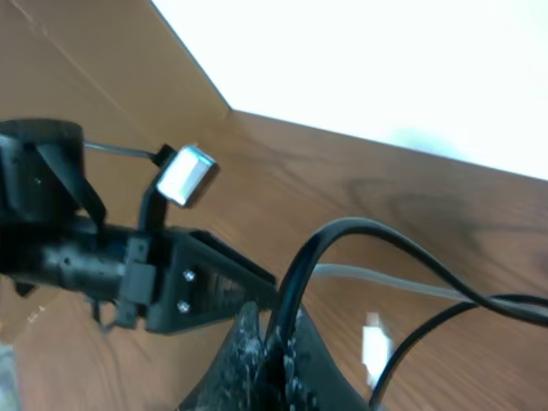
Prompt: Relative to the point at column 361, row 265, how far back does the point at column 162, row 38 sit, in mm?
Response: 338 mm.

Prompt: Can you tell how far the point at column 285, row 35 is from the camera, in mm?
Response: 595 mm.

Prompt: Is it the point at column 417, row 391 or the point at column 214, row 147 that's closer to the camera?
Response: The point at column 417, row 391.

Prompt: Please report the distance between the lens and the point at column 396, row 351. Measure in mm.
Response: 434 mm.

Prompt: Estimate the camera's range to the point at column 11, row 37. Measure in mm.
Response: 703 mm.

